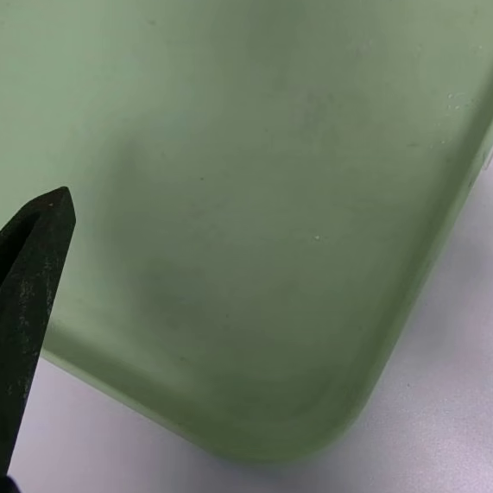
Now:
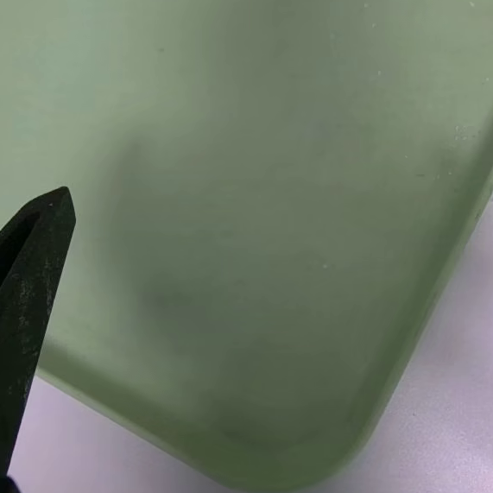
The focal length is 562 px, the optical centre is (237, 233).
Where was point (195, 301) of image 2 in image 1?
[190, 283]
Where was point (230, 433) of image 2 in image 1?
[224, 410]
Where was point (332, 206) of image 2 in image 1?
[321, 190]
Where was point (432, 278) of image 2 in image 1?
[417, 258]
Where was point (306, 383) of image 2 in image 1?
[297, 361]
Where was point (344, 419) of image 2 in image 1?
[334, 395]
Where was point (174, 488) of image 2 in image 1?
[171, 463]
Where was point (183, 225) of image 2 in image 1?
[178, 211]
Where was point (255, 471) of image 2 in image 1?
[248, 446]
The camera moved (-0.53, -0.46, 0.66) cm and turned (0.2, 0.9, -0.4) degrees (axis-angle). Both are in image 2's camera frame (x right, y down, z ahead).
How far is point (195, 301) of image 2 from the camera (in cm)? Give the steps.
Same point in image 1: (190, 283)
Lens distortion: small
Without the rotation = (190, 283) rotated by (-0.2, -0.9, 0.4) degrees = (181, 285)
Shift in y = 285 − 301 = -16 px
Pixels from centre = 285 − 233 = 52 px
Depth = (focal length × move down − pixels from centre × move ahead) ÷ shift = (562 × (-0.46) − 52 × 0.66) ÷ (-16) = (-258.52 − 34.32) ÷ (-16) = -292.84 ÷ (-16) = 18.3 cm
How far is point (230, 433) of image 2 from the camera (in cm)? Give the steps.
Same point in image 1: (224, 410)
Lens distortion: small
Without the rotation = (224, 410) rotated by (-0.2, -0.9, 0.4) degrees = (214, 412)
Shift in y = 412 − 433 = -21 px
Pixels from centre = 412 − 233 = 179 px
Depth = (focal length × move down − pixels from centre × move ahead) ÷ shift = (562 × (-0.46) − 179 × 0.66) ÷ (-21) = (-258.52 − 118.14) ÷ (-21) = -376.66 ÷ (-21) = 17.9 cm
